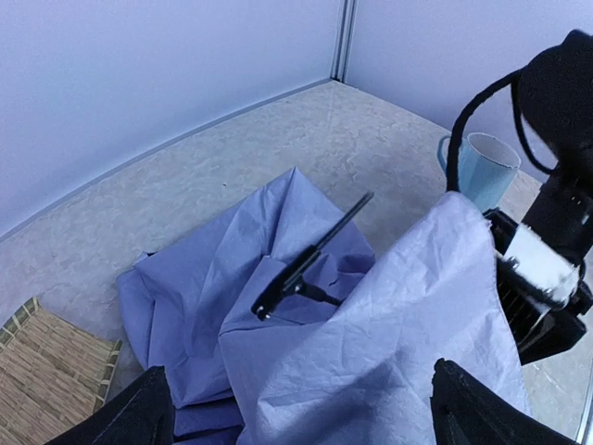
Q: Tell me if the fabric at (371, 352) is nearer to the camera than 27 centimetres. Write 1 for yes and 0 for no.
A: 1
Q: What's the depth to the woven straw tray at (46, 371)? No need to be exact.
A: About 22 centimetres.
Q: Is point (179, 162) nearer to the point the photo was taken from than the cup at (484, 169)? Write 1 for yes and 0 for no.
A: 0
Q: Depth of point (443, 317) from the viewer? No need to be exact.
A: It's roughly 12 centimetres from the lens.
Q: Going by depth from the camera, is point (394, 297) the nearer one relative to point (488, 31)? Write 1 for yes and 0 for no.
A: 1
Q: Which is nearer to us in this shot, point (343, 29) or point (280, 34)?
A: Point (280, 34) is in front.
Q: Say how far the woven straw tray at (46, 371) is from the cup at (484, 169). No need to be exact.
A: About 53 centimetres apart.
